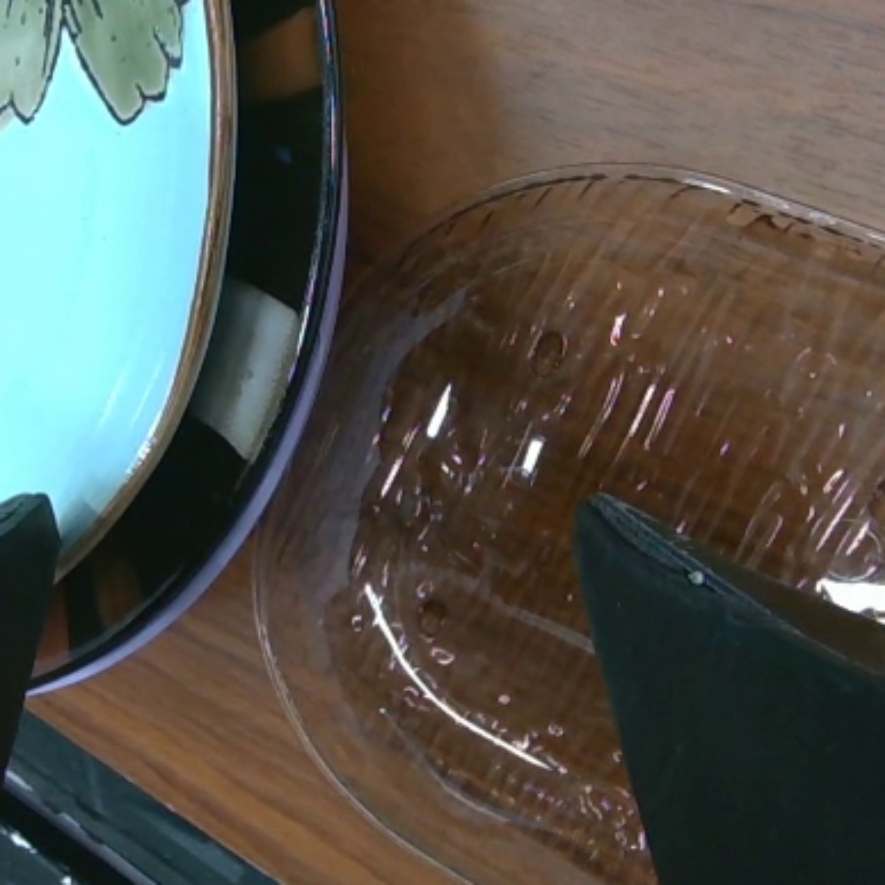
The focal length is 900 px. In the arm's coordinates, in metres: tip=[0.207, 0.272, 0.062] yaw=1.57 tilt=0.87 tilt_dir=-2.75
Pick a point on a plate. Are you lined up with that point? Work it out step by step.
Plate: at (195, 511)
Spot straight below the gripper: (404, 469)
Error right in the image ≈ -0.019 m
Error up in the image ≈ 0.000 m
Image right, in the arm's axes = (cos(yaw), sin(yaw)) = (cos(1.57), sin(1.57)) = (0.001, 1.000)
Image up, in the arm's axes = (-sin(yaw), cos(yaw)) = (-1.000, 0.001)
Move = error right × image right + error up × image up = -0.019 × (0.001, 1.000) + 0.000 × (-1.000, 0.001) = (0.000, -0.019) m
Goal = tip + move = (0.207, 0.272) + (0.000, -0.019) = (0.207, 0.253) m
Distance to move = √(0.000² + (-0.019)²) = 0.019 m
Lined up (within 0.02 m)? 0.019 < 0.02, so yes
